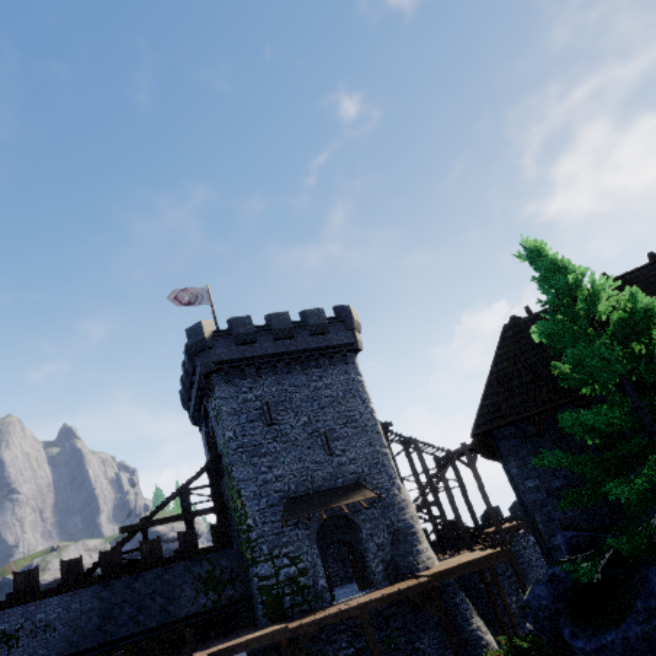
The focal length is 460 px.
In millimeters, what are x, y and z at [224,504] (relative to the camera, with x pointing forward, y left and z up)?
(27431, 6465, -10960)

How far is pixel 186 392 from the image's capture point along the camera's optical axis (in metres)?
33.5

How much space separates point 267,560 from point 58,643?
10.3 meters

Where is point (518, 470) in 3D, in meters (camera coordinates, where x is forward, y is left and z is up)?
(13.09, -5.20, -4.04)

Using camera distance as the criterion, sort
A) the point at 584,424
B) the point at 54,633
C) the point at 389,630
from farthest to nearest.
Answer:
the point at 389,630 > the point at 54,633 > the point at 584,424

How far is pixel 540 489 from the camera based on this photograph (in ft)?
41.8

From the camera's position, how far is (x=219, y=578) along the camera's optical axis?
942 inches

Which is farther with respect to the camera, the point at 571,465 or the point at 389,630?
the point at 389,630

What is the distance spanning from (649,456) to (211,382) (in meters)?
23.2

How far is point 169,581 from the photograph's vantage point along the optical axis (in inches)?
901

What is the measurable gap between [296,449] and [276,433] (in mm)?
1521

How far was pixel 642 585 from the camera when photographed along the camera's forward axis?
843cm

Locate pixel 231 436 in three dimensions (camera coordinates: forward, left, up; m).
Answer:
(26.09, 5.67, -6.38)

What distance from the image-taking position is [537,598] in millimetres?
9351

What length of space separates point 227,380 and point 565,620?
70.4 ft

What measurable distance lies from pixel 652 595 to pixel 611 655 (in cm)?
124

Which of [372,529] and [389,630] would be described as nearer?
[389,630]

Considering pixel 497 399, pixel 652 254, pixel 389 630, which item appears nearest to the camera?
pixel 497 399

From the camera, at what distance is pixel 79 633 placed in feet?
66.5

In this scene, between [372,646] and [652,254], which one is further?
[372,646]

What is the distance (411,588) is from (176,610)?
11926mm

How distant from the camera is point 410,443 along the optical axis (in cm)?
3463

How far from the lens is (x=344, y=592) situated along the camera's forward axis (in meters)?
26.6
